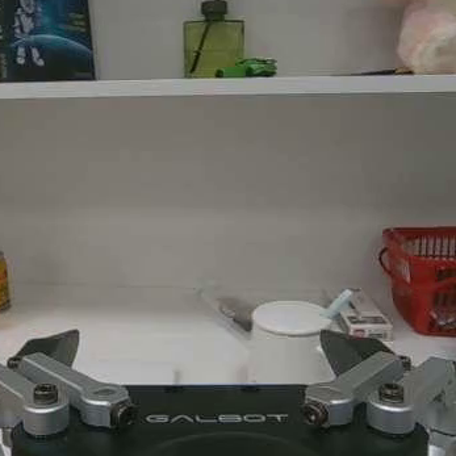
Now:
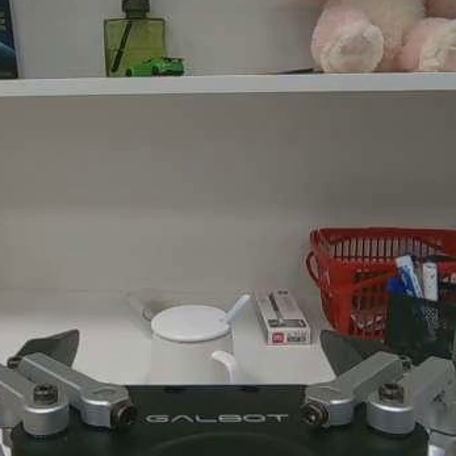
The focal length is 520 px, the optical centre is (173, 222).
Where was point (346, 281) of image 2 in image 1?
[427, 279]
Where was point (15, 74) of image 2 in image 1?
[93, 75]
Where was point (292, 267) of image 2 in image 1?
[367, 265]
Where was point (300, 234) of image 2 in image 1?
[374, 234]
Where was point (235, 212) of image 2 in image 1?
[306, 210]
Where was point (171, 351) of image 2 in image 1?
[276, 344]
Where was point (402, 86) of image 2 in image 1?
out of view
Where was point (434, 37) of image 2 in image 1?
out of view
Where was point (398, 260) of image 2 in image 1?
out of view
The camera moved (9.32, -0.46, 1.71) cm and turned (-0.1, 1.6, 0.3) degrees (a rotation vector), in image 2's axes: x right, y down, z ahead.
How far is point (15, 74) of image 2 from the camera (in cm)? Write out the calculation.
In image 1: (93, 75)
Lens distortion: small
With the camera's turn undone = (93, 75) rotated by (0.1, -1.6, -0.3) degrees = (77, 74)
Disparity in x = 77 − 15 = 62 px
Pixels from centre = 77 − 173 = -96 px
Depth = (focal length × move right − pixels from centre × move ahead) / disparity = (520 × 9.32 − (-96) × 1.71) / 62 = (4846.4 − (-164.16)) / 62 = 5010.56 / 62 = 80.8 cm
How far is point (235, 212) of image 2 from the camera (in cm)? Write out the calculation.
In image 1: (306, 210)
Lens distortion: small
With the camera's turn undone = (306, 210) rotated by (0.1, -1.6, -0.3) degrees = (291, 209)
Disparity in x = 291 − 235 = 56 px
Pixels from centre = 291 − 173 = 118 px
Depth = (focal length × move right − pixels from centre × move ahead) / disparity = (520 × 9.32 − 118 × 1.71) / 56 = (4846.4 − 201.78) / 56 = 4644.62 / 56 = 82.9 cm
